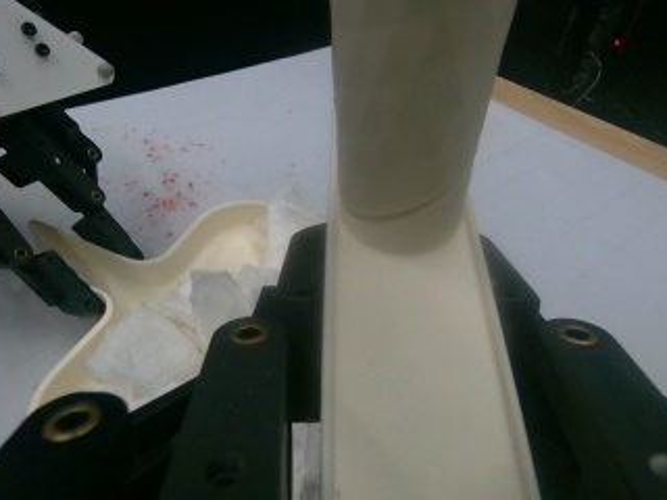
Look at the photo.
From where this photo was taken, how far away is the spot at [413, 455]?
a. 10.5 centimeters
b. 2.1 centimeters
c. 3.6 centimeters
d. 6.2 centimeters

d

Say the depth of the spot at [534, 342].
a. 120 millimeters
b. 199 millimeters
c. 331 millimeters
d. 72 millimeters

d

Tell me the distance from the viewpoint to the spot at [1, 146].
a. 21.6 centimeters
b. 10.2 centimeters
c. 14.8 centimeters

a

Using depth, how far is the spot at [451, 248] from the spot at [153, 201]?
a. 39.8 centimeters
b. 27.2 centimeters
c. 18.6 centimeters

b

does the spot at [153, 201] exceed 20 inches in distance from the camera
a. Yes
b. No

b

